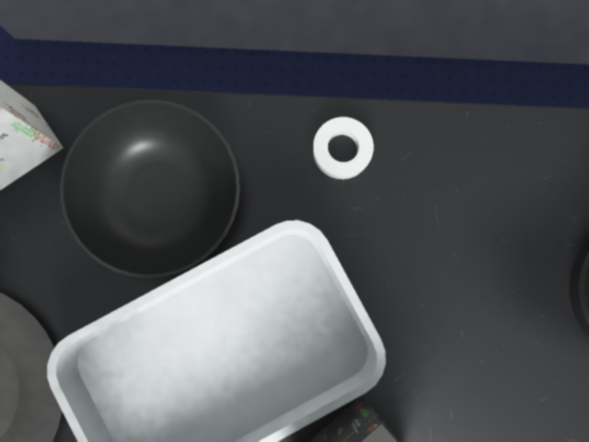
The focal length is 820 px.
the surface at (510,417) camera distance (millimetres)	823
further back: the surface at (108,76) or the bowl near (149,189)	surface at (108,76)
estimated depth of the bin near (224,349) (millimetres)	821
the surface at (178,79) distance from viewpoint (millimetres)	1696
